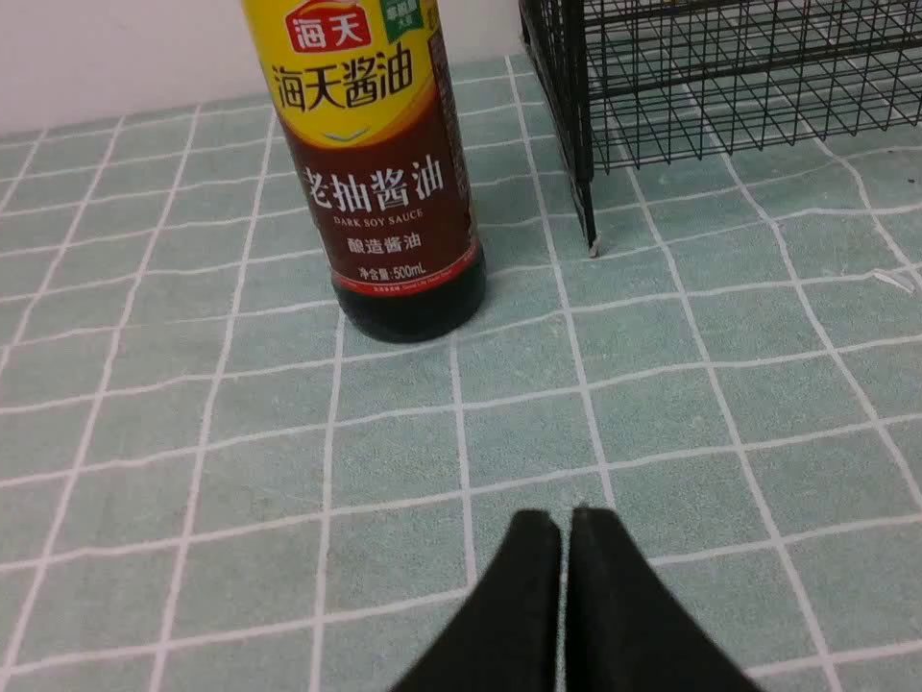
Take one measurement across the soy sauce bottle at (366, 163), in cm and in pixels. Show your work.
True size ≈ 5.7 cm
Edges: (299, 176), (462, 147)
Apparent size = √((462 - 299)² + (176 - 147)²) = 166 px
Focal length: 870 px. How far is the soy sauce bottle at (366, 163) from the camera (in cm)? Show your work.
Distance = focal length × true size / apparent size = 870 × 5.7 / 166 = 29.9 cm
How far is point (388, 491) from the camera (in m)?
0.291
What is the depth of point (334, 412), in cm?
32.1
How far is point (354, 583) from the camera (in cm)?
26.6
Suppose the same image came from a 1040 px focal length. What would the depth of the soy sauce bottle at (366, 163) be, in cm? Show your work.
Distance = focal length × true size / apparent size = 1040 × 5.7 / 166 = 35.7 cm
